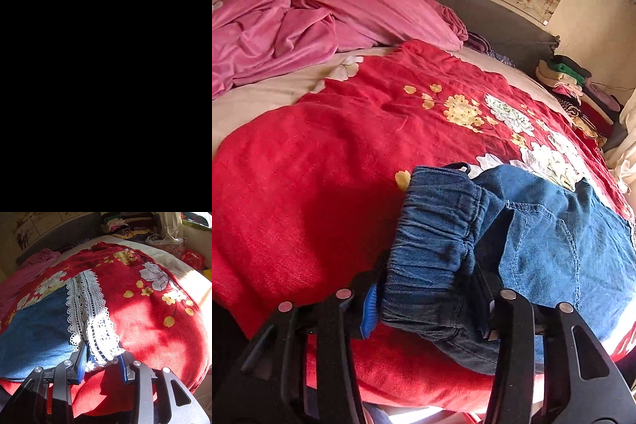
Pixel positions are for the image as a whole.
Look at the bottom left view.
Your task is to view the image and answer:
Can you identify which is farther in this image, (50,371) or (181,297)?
(181,297)

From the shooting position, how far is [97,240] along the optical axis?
0.968 metres

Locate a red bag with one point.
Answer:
(193, 258)

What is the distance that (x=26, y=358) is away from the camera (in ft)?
0.467

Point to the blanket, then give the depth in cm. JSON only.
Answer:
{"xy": [152, 326], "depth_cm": 11.8}

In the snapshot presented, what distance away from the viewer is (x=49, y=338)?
0.150 meters

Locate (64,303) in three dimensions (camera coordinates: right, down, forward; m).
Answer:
(-0.080, -0.028, 0.182)

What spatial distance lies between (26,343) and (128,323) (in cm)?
21.7

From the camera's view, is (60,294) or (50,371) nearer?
(50,371)

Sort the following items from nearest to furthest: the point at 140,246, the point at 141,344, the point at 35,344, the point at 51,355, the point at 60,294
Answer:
1. the point at 141,344
2. the point at 51,355
3. the point at 35,344
4. the point at 60,294
5. the point at 140,246

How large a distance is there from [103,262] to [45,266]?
96.9 centimetres

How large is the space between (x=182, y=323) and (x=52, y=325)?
0.205 metres

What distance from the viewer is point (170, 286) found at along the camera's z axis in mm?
146

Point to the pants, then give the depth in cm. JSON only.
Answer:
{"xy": [38, 329], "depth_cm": 17.6}

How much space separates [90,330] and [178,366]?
10.7 cm

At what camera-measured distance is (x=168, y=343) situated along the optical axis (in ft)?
0.306

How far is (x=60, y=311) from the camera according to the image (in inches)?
6.97

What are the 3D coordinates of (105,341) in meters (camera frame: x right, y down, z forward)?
(-0.001, 0.025, 0.104)

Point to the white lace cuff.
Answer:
(102, 339)

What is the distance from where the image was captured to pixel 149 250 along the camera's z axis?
28.7cm

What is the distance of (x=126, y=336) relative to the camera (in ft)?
0.385
